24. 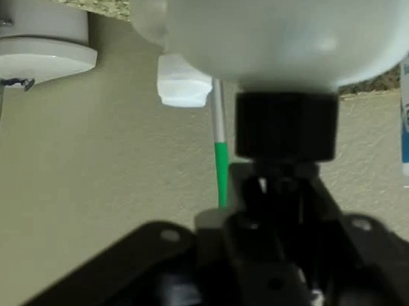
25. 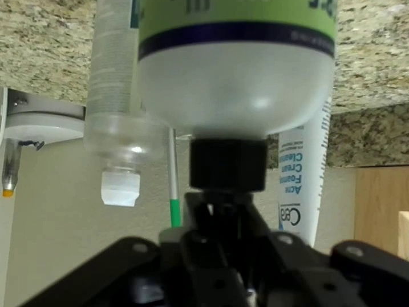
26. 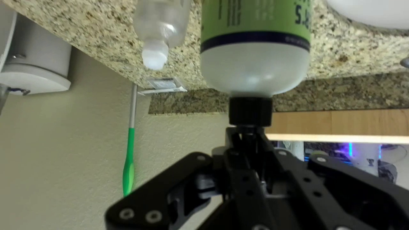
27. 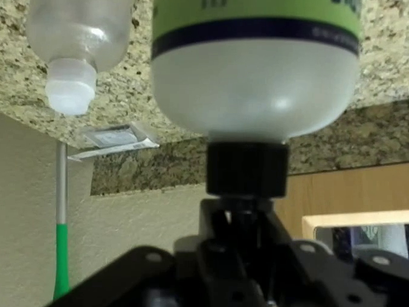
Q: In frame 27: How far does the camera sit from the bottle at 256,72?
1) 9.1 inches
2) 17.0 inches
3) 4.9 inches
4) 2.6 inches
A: 3
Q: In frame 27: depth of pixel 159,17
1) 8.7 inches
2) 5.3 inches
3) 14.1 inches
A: 2
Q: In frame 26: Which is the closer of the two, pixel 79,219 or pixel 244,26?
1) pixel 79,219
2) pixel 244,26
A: 2
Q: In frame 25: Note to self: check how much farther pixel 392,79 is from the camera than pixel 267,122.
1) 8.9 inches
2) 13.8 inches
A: 2
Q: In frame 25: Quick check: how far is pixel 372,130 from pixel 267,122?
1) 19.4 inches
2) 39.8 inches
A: 1
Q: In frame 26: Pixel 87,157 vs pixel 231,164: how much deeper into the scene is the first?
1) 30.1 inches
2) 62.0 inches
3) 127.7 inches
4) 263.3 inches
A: 1
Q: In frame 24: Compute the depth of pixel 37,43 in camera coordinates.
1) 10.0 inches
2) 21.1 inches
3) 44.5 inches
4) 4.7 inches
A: 3
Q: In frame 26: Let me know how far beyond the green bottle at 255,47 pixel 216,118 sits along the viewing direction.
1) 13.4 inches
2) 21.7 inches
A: 2
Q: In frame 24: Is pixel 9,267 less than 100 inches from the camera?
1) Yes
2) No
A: 1
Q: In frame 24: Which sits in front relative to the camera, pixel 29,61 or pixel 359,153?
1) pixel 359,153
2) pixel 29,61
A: 1
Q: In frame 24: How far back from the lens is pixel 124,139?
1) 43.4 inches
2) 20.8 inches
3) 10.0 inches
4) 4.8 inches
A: 1
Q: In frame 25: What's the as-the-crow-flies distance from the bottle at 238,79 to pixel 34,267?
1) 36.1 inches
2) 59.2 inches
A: 2
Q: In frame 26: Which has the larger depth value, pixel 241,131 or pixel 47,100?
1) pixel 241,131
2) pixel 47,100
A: 2
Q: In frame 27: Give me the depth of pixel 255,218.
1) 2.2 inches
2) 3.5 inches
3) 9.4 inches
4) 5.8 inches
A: 4
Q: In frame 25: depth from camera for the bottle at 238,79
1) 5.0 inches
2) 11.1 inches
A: 1
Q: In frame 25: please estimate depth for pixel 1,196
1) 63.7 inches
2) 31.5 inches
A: 1
